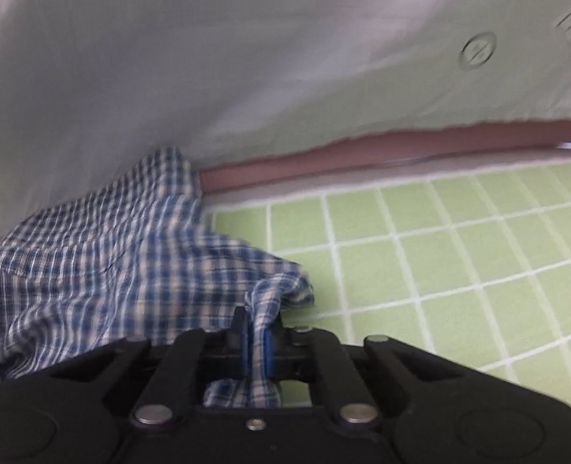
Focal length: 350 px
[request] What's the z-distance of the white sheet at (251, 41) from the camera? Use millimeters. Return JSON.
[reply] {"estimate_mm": 188}
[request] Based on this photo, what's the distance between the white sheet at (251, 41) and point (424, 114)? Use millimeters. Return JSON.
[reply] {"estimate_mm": 131}
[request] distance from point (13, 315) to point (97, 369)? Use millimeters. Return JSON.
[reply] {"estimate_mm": 165}
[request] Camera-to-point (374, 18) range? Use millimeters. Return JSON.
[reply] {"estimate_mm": 175}
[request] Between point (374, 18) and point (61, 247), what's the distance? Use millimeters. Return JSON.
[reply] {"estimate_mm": 254}
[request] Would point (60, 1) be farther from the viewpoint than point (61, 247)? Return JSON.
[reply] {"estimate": false}
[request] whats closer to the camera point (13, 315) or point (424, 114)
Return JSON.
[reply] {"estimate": "point (13, 315)"}
